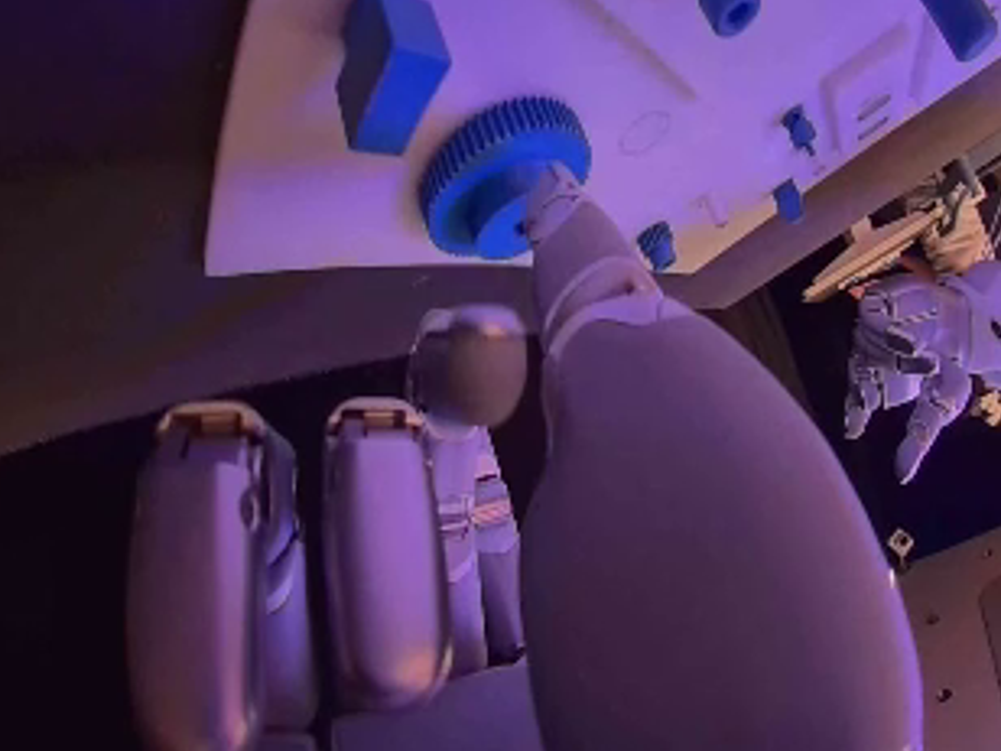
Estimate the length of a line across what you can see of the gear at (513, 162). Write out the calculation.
True size ≈ 5.6 cm
Opposite edges: (441, 250), (563, 101)
Apparent size = √((563 - 441)² + (250 - 101)²) = 193 px
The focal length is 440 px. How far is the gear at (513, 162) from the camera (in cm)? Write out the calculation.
Depth = focal length · true size / apparent size = 440 · 5.6 / 193 = 12.8 cm
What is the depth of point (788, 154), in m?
0.241
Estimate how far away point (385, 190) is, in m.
0.131
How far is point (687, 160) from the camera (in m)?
0.202
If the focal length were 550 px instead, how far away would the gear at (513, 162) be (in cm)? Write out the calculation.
Depth = focal length · true size / apparent size = 550 · 5.6 / 193 = 16.0 cm
